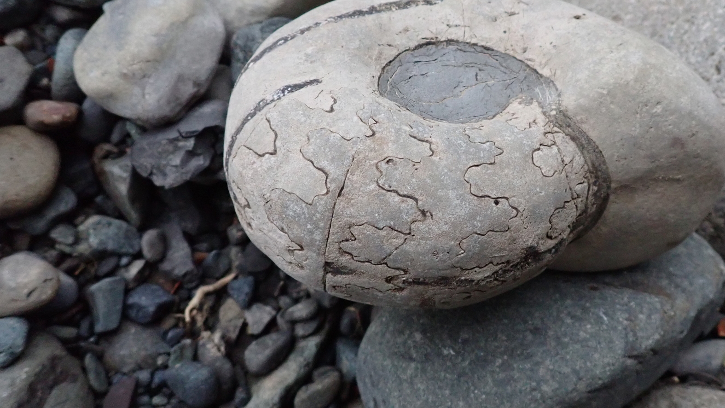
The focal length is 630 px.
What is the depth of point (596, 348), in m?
0.142
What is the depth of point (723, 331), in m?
0.169
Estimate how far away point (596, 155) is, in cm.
13.0
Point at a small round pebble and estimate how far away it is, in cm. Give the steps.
Location: (50, 115)
Opposite edges: (24, 117), (78, 113)
Apparent size = sqrt((78 - 24)^2 + (117 - 113)^2) = 54 px
Physical size ≈ 1.5 cm
Depth = focal length * physical size / apparent size = 630 * 1.5 / 54 = 17.5 cm
